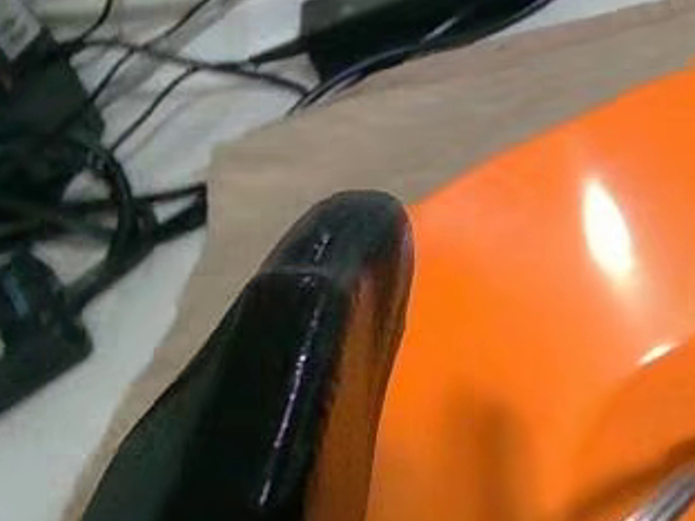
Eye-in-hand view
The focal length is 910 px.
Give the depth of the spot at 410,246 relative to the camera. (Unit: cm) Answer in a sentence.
From the lens, the spot at 410,246 is about 10.7 cm away.
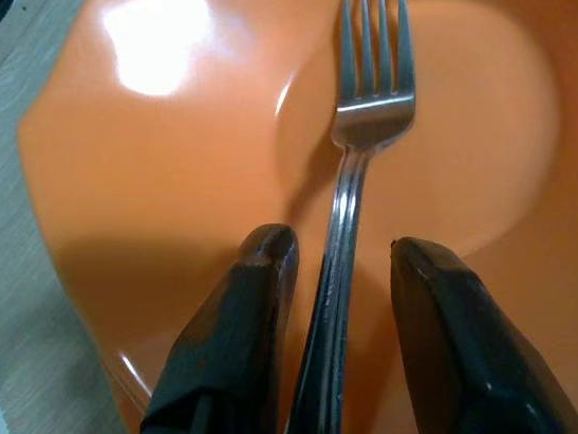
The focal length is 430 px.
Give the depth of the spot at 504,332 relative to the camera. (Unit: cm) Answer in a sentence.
From the lens, the spot at 504,332 is about 6.3 cm away.
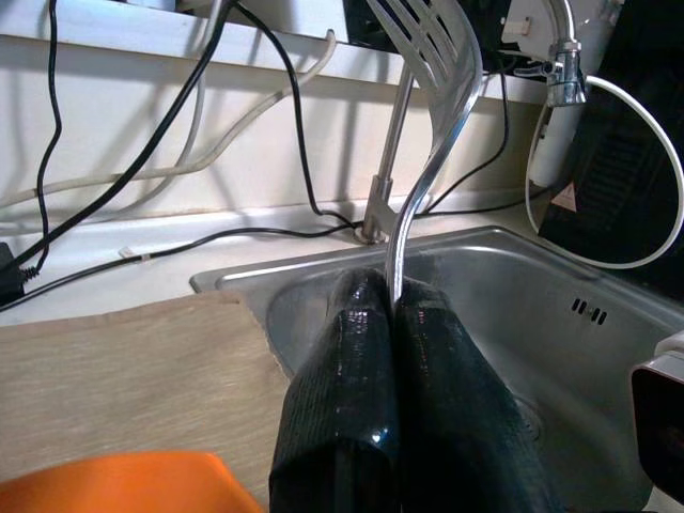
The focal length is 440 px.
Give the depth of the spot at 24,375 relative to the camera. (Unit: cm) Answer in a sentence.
From the lens, the spot at 24,375 is about 29.5 cm away.
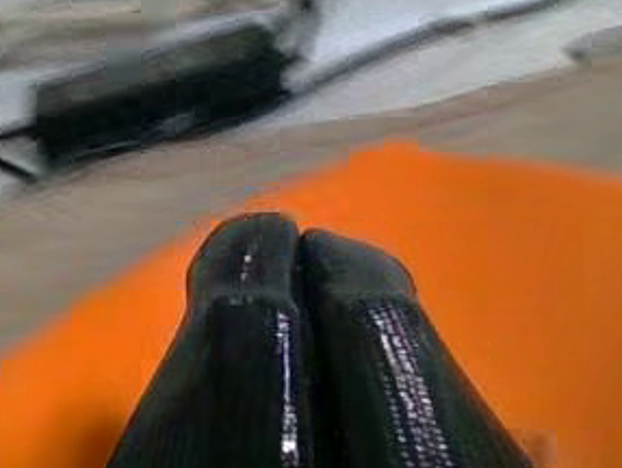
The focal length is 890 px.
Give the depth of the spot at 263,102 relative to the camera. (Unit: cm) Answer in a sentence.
From the lens, the spot at 263,102 is about 45.0 cm away.
